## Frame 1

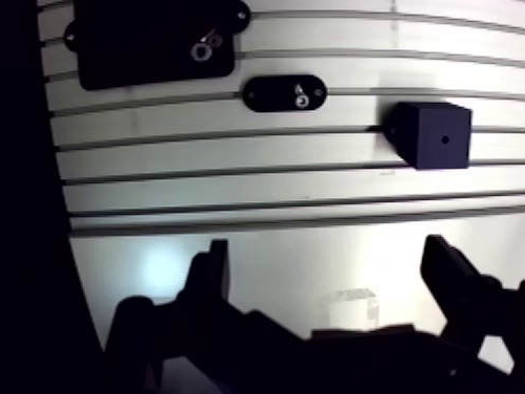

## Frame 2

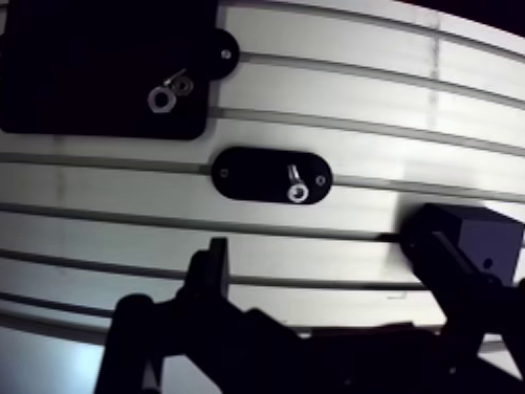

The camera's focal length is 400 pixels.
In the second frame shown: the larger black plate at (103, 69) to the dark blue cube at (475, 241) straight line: 0.350m
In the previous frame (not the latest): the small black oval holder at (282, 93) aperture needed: 0.046m
